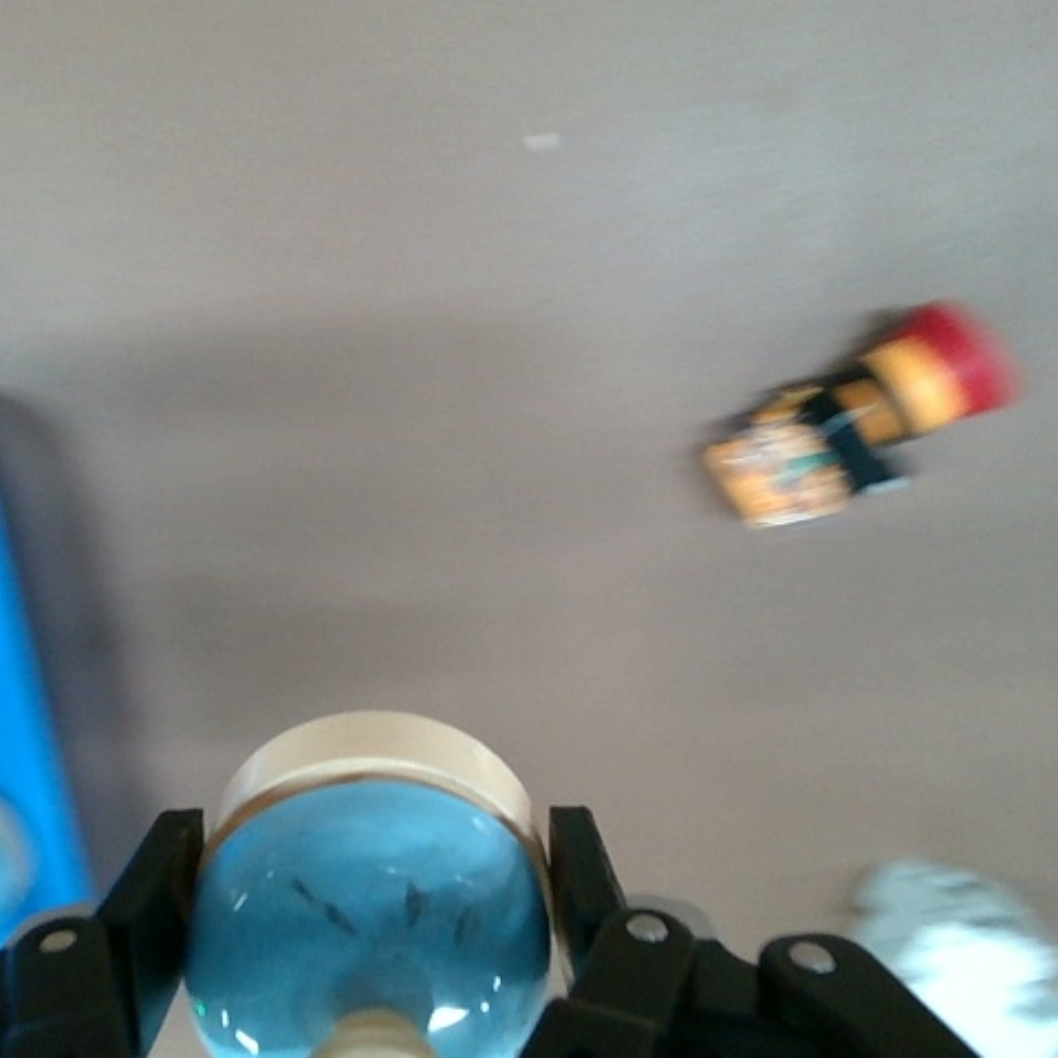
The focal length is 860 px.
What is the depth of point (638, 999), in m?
0.097
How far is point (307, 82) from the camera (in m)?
0.258
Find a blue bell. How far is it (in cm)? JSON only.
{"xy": [364, 935], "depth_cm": 11.9}
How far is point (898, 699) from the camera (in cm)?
30.0
